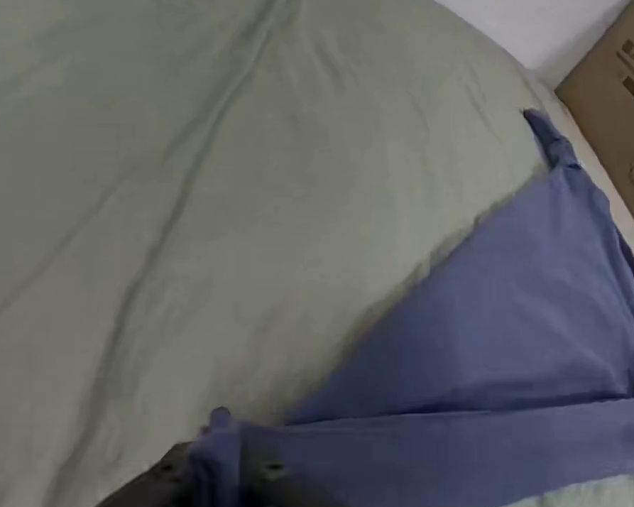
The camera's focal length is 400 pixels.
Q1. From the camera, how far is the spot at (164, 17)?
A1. 254 millimeters

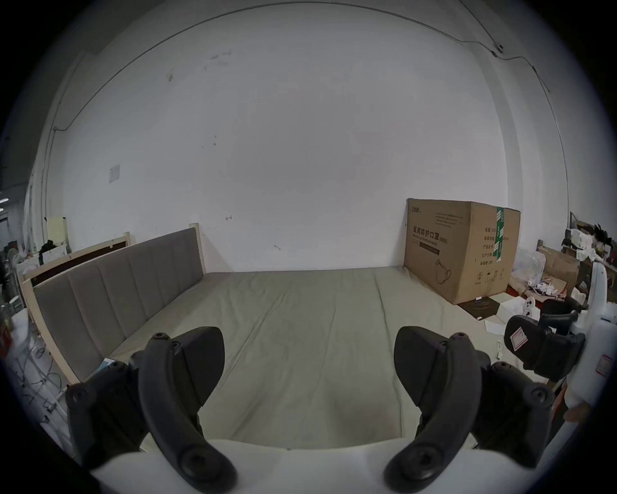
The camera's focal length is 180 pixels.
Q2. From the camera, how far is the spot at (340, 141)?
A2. 1061 millimeters

